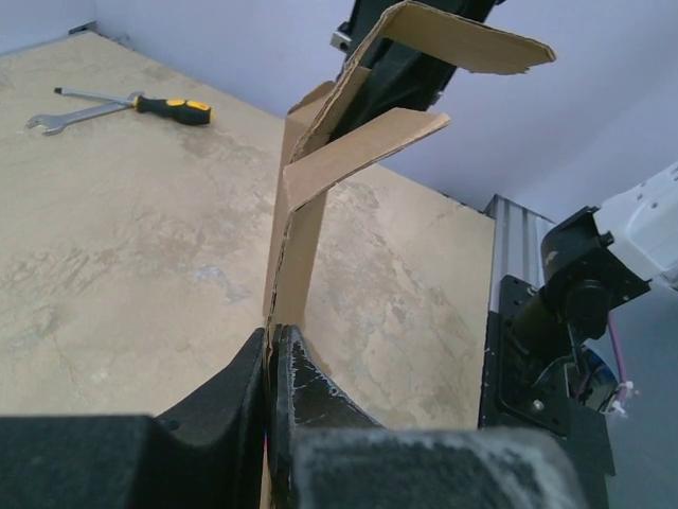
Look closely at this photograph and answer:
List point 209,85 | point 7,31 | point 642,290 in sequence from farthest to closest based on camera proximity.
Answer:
point 209,85 → point 7,31 → point 642,290

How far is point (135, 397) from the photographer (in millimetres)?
321

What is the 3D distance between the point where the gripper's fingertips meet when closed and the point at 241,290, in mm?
292

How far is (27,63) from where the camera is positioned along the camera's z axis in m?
0.58

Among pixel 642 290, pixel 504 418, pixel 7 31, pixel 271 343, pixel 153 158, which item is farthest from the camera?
pixel 7 31

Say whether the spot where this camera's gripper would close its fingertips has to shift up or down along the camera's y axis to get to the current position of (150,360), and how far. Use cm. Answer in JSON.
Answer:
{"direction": "down", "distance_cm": 5.7}

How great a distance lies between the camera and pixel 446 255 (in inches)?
23.06

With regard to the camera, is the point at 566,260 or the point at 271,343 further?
the point at 566,260

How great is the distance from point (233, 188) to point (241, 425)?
0.49 meters

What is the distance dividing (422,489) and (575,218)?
459 mm

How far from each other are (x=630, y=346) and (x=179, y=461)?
2.099 feet

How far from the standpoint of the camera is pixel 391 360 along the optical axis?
1.418 feet

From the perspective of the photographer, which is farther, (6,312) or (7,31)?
(7,31)

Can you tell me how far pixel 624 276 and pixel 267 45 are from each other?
0.57 metres

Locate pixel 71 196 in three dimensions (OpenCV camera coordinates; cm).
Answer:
(-27.0, -5.8, 43.8)

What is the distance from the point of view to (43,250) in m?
0.38

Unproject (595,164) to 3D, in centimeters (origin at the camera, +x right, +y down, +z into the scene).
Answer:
(35.7, -12.5, 66.7)

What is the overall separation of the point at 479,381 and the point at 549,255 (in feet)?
0.45

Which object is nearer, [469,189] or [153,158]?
[153,158]

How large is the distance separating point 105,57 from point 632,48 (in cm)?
71.2

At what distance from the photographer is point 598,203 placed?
0.70 meters

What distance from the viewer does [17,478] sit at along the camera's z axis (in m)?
0.03

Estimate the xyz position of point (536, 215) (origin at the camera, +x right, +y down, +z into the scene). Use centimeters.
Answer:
(30.4, -6.0, 73.3)

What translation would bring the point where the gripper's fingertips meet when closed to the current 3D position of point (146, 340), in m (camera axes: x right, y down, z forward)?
(-0.136, 0.045, 0.210)

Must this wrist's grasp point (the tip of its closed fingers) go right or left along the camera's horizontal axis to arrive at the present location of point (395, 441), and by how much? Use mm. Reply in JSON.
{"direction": "right", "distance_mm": 24}

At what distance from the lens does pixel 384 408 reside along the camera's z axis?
15.44 inches

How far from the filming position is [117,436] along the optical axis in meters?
0.03
